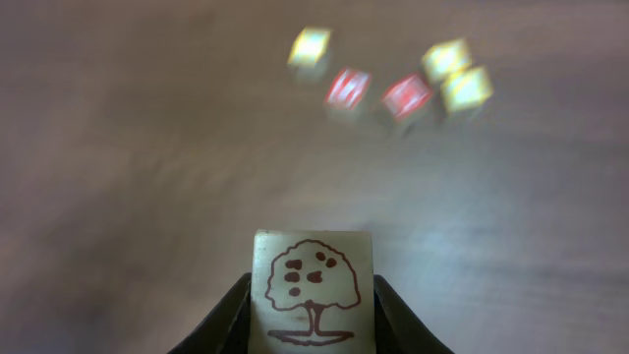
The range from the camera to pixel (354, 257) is 8.4cm.
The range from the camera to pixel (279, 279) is 8.3cm.
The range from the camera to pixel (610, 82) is 27.5cm.
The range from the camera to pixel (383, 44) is 32.8cm.
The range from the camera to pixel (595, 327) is 23.0cm.
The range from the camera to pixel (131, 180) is 34.1cm.
